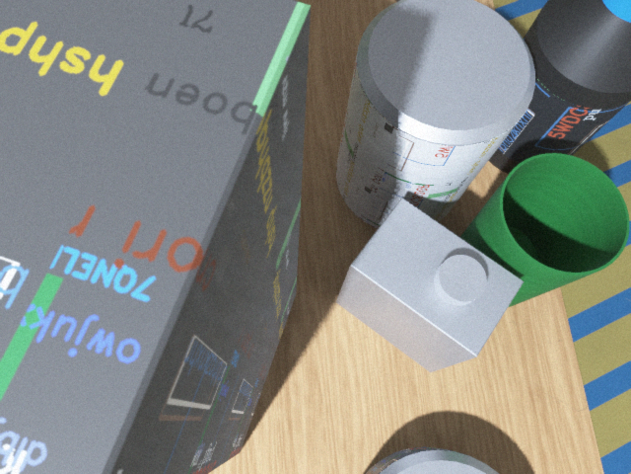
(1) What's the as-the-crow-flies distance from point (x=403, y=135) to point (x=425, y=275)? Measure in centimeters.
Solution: 6 cm.
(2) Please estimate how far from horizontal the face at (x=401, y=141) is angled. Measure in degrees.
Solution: 90 deg.
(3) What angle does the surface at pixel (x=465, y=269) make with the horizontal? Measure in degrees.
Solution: 0 deg.
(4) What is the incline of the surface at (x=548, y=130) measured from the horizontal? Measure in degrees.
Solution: 90 deg.
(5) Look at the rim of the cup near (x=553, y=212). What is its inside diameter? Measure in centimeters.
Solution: 5 cm.
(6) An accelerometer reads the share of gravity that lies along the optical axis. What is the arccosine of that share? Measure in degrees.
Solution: 19 deg.
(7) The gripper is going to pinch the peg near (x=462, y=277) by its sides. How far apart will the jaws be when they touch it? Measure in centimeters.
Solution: 2 cm.
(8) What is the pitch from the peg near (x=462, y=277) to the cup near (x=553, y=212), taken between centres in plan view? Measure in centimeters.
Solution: 5 cm.
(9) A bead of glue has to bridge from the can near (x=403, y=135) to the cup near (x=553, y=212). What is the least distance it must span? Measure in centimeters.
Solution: 1 cm.
